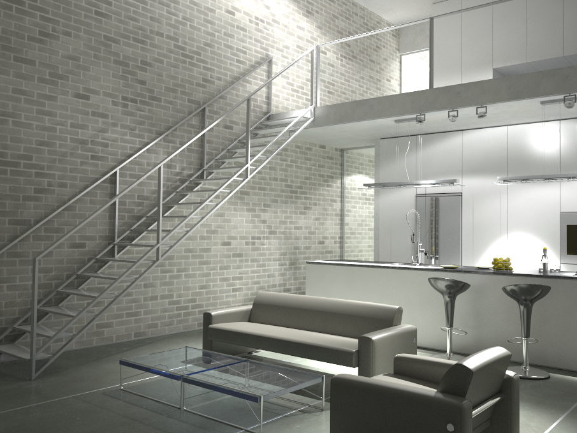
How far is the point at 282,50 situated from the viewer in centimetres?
949

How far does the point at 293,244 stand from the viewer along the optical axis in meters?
9.68

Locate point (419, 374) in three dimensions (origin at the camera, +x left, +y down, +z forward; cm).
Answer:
(-91, 109, 394)

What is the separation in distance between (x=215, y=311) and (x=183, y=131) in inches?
113

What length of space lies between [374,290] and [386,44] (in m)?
6.81

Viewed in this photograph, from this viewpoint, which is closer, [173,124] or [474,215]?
[173,124]

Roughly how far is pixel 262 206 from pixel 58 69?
12.5 ft

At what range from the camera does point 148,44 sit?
289 inches

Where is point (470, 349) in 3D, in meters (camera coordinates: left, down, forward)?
(-2.10, 1.54, 6.61)

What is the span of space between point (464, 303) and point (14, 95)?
18.2 feet

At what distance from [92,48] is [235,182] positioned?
9.38ft

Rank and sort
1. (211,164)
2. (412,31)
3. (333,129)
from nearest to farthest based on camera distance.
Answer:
(211,164)
(333,129)
(412,31)

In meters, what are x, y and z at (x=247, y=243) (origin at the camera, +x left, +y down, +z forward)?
(0.64, 0.42, 8.79)

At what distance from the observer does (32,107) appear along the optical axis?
6.11 m

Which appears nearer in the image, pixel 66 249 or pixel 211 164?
pixel 66 249

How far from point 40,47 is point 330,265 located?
14.8 ft

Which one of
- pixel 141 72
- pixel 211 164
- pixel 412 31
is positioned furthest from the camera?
pixel 412 31

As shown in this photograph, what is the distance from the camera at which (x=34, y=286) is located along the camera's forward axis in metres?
5.19

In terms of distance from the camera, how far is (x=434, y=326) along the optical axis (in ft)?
22.6

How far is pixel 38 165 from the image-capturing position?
6.16 m

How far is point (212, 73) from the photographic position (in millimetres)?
8219

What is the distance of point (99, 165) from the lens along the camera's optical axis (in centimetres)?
676
